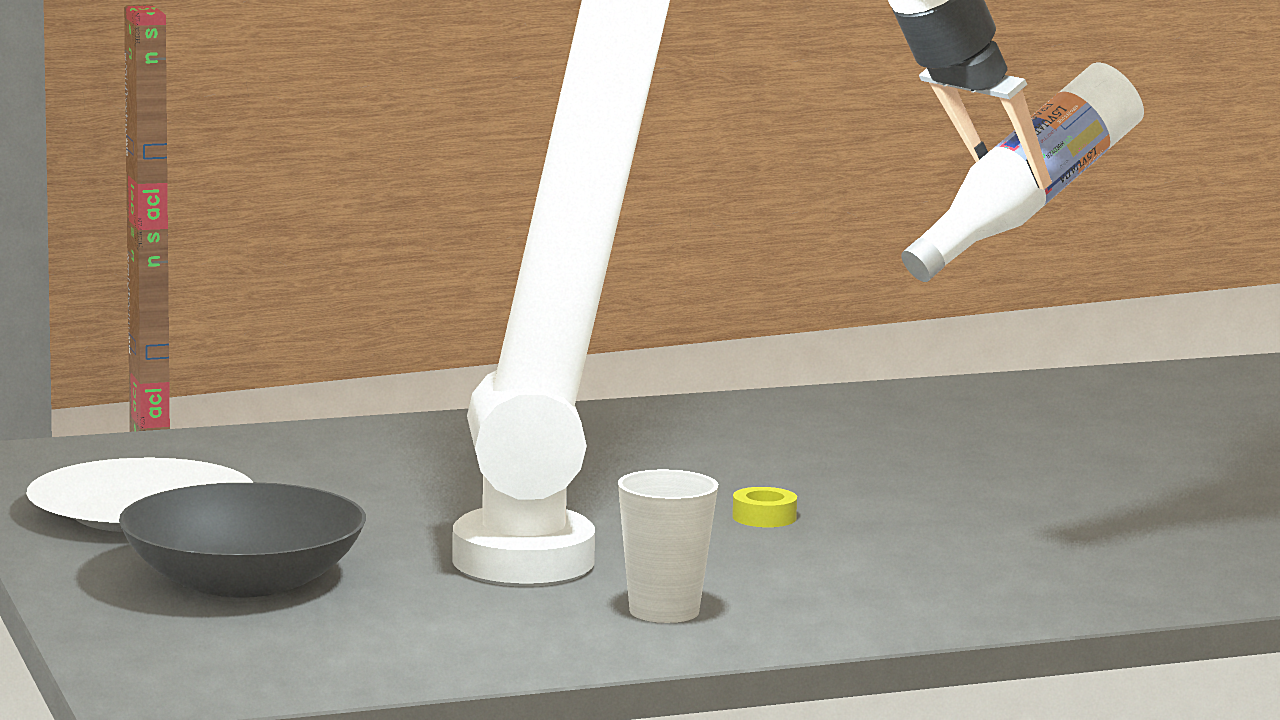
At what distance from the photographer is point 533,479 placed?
255.0 centimetres

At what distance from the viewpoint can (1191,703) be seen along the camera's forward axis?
4.927 m

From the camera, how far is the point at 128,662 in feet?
7.791

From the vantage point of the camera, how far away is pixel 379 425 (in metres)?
3.001

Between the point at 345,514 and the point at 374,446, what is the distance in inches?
13.40

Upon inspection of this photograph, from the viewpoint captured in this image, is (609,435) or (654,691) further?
(609,435)

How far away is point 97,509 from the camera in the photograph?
271.7 centimetres

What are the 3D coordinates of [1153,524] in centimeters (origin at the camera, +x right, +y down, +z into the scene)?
(43.0, 13.8, 276.7)

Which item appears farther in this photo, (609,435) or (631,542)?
(609,435)

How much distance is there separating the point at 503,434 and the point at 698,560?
18.4 centimetres

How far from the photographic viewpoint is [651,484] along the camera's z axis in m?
2.523

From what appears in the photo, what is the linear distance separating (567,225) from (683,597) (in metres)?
0.297

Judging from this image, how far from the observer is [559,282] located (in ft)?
8.291

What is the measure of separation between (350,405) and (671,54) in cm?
101.9

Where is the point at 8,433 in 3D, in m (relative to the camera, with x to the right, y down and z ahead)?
(-1.115, 0.130, 5.826)

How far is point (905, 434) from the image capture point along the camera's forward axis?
301.8 centimetres

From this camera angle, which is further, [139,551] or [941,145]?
[941,145]
